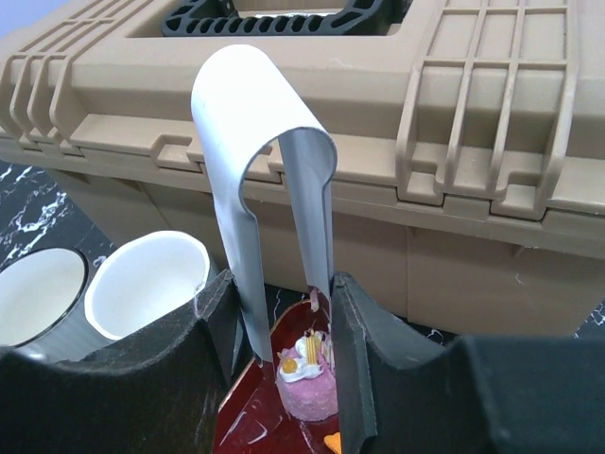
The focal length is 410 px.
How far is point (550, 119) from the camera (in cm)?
15.1
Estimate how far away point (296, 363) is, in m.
0.284
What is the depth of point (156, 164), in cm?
23.3
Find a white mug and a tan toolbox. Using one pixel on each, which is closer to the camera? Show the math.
White mug: pixel (153, 274), depth ~ 27.1 cm
Tan toolbox: pixel (512, 113), depth ~ 15.4 cm
Compare the depths: 15.4 < 27.1
Answer: tan toolbox
